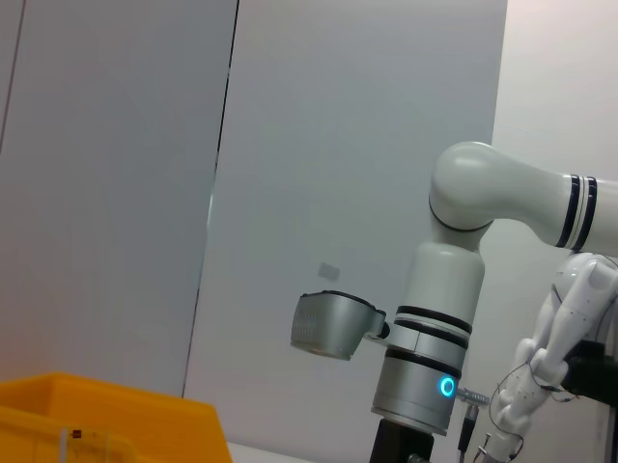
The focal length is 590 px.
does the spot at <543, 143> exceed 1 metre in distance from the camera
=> Yes
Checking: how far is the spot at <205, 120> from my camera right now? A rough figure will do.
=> 0.86 metres
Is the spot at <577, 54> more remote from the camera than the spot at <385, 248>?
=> Yes
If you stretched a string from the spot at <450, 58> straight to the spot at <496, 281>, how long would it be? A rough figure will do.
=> 1.79 metres
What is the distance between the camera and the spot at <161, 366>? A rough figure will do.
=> 0.83 metres
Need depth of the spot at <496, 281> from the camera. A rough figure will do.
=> 2.46 metres
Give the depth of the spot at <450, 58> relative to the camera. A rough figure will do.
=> 0.83 metres
